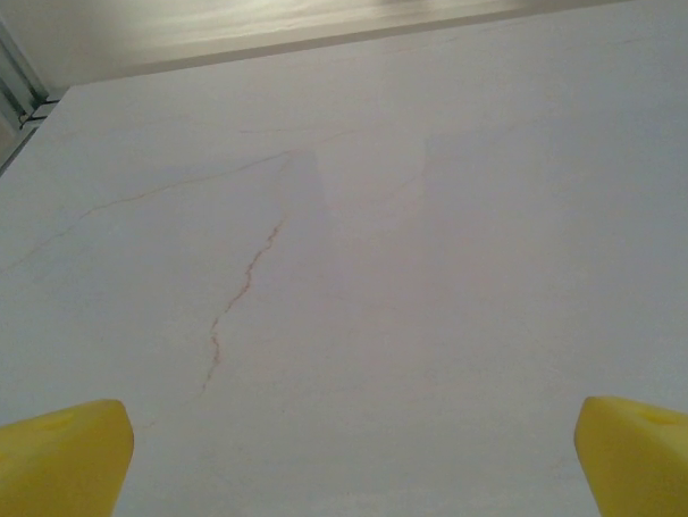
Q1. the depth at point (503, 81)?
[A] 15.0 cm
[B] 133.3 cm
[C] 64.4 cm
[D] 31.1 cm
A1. [D] 31.1 cm

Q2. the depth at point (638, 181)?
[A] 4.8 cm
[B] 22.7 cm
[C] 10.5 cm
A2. [B] 22.7 cm

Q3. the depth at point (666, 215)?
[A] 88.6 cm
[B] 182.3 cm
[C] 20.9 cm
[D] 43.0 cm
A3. [C] 20.9 cm

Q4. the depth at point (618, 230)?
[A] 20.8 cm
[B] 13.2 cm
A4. [A] 20.8 cm

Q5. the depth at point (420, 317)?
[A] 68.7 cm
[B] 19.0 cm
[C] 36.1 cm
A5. [B] 19.0 cm

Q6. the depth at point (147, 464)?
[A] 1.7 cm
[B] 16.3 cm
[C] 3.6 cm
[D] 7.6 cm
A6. [B] 16.3 cm

